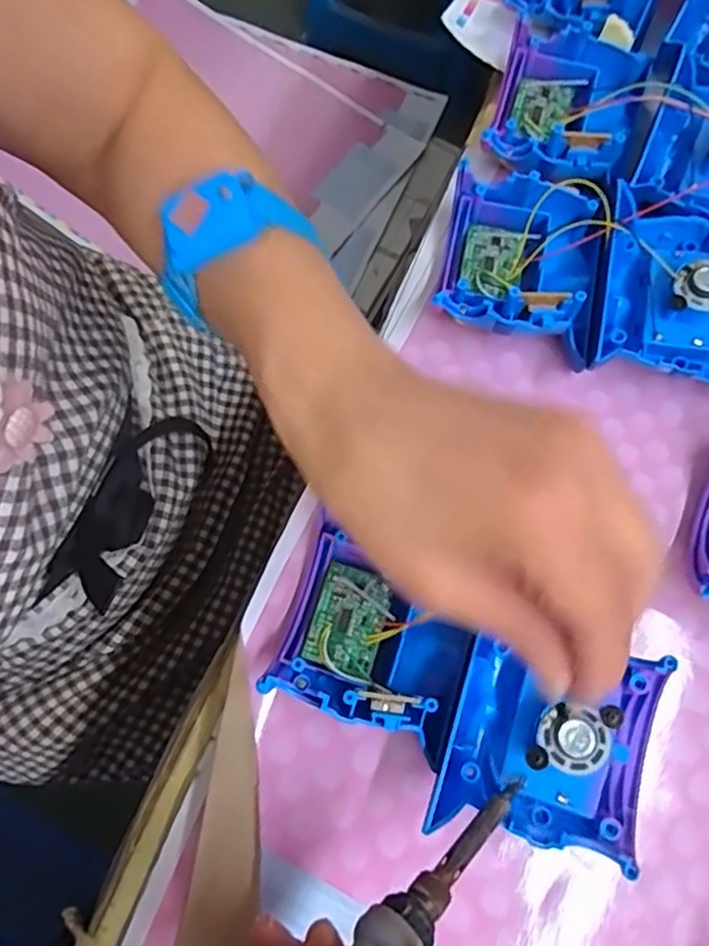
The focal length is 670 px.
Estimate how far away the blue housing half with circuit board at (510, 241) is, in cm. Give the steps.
Endpoints: (531, 176), (499, 331)
Physical span ≈ 7.8 cm
Apparent span = √((531 − 499)² + (331 − 176)²) = 158 px
Depth = focal length × physical span / apparent span = 670 × 7.8 / 158 = 33.1 cm
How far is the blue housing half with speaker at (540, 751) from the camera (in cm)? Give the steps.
Endpoints: (673, 657), (630, 880)
Physical span ≈ 9.0 cm
Apparent span = √((673 − 630)² + (880 − 657)²) = 227 px
Depth = focal length × physical span / apparent span = 670 × 9.0 / 227 = 26.6 cm
